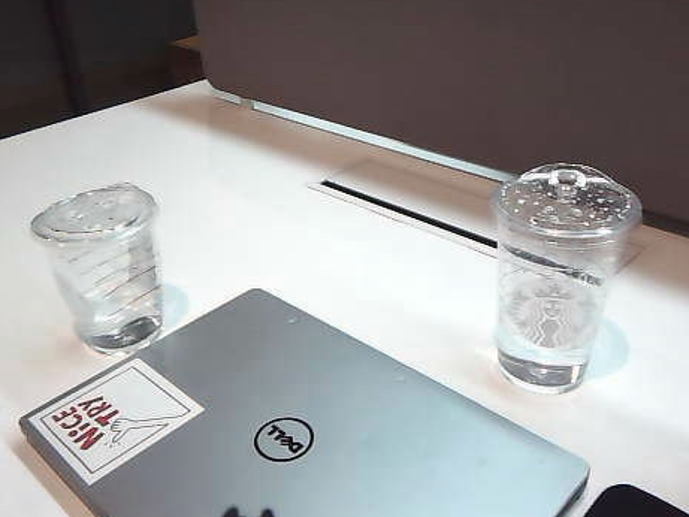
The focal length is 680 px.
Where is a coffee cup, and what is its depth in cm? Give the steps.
Location: (103, 268)
Edges: (61, 292), (156, 248)
Span in pixels = √((156 - 61)² + (292 - 248)²) = 105 px
Physical span ≈ 8.3 cm
Distance from the camera = focal length · physical span / span in pixels = 680 · 8.3 / 105 = 53.8 cm
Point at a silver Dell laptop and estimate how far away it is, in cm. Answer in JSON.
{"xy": [325, 456], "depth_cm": 44.1}
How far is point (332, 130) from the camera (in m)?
1.003
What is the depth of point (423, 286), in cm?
64.4
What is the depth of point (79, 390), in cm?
51.2
